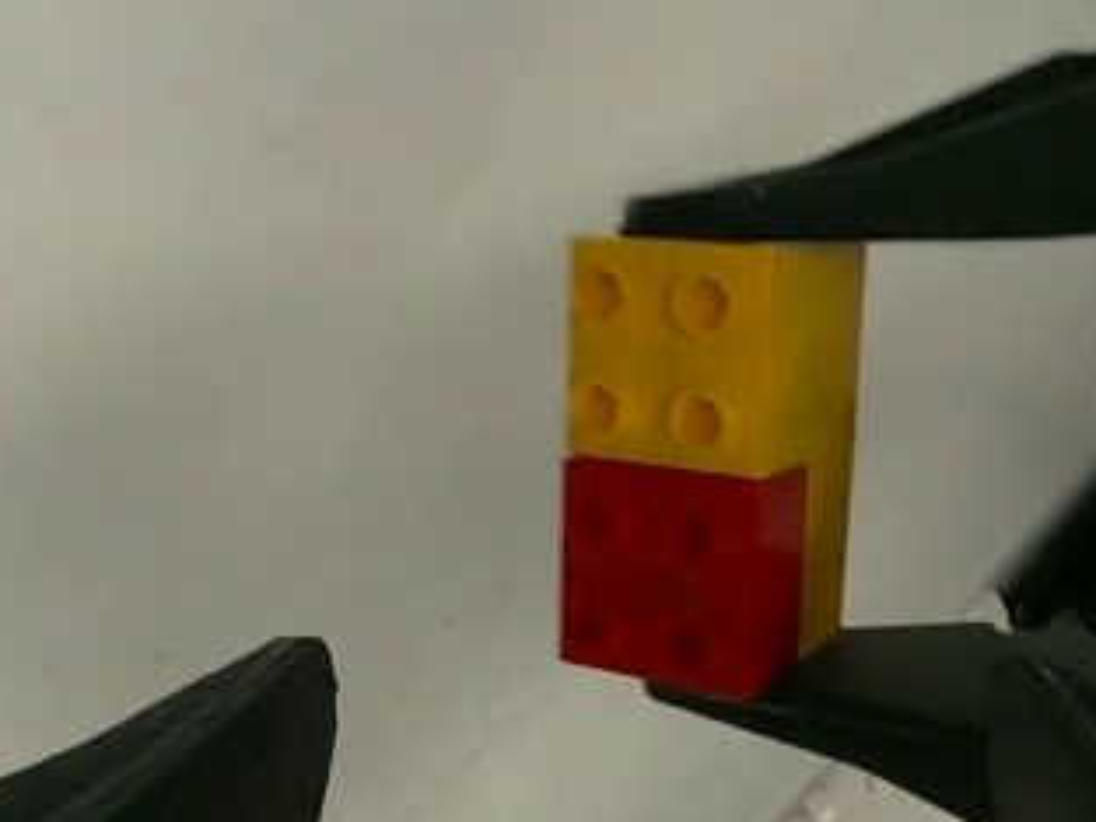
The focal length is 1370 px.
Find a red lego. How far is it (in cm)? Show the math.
Location: (681, 564)
Endpoints: (565, 571), (800, 586)
Apparent size = sqrt((800 - 565)^2 + (586 - 571)^2) = 235 px
Actual size: about 3.4 cm
Depth = focal length * actual size / apparent size = 1370 * 3.4 / 235 = 19.8 cm
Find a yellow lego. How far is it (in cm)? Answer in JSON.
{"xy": [709, 355], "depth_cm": 18.7}
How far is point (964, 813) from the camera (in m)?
0.192
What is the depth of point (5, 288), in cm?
28.3
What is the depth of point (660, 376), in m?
0.190
